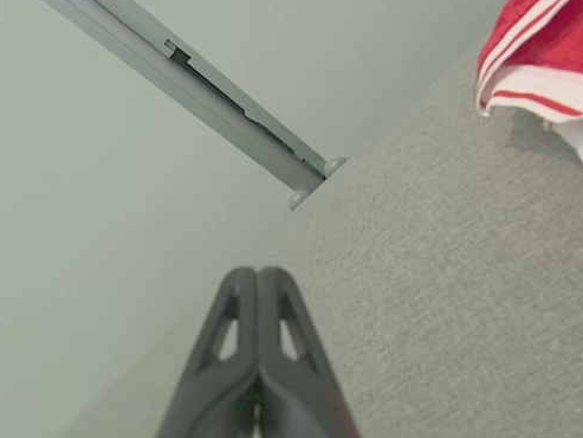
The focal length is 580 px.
> farther from camera: point (505, 430) or point (162, 10)? Return JSON.
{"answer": "point (162, 10)"}
> From where this photo was taken, how far away is point (46, 317)? Give it in millimeters. Return JSON.
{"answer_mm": 955}
> Estimate the distance from the camera to point (137, 230). Give it in millimeters. Return JSON.
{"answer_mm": 850}
> How far away from the viewer does point (134, 333) sit? Give it in millimeters. Return JSON.
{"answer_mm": 968}
> What distance separates point (196, 246) from the camera? Give it in millimeters. Return JSON.
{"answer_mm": 864}
> So how far away from us is point (14, 179) in this picture? Give it in millimeters. Return JSON.
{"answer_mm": 802}
> If you stretched a string from point (505, 430) straight to point (14, 179), how long would it be? Give it in millimeters. Return JSON.
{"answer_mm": 769}
